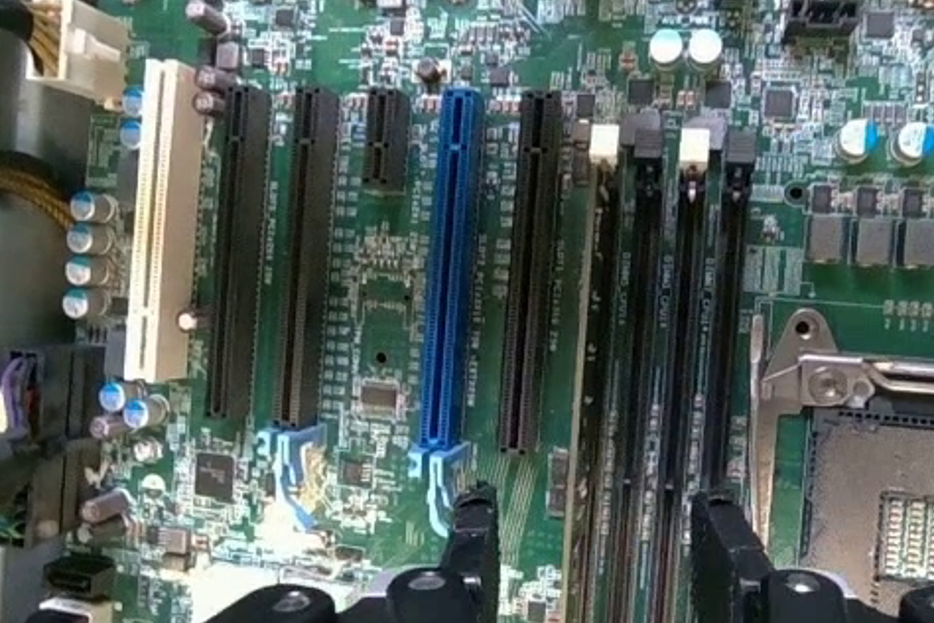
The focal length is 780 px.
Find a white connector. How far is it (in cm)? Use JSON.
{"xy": [91, 36], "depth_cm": 20.6}
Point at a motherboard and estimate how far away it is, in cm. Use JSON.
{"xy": [625, 219], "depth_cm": 19.4}
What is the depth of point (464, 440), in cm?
20.3
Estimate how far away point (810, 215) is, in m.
0.181
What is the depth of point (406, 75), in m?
0.207
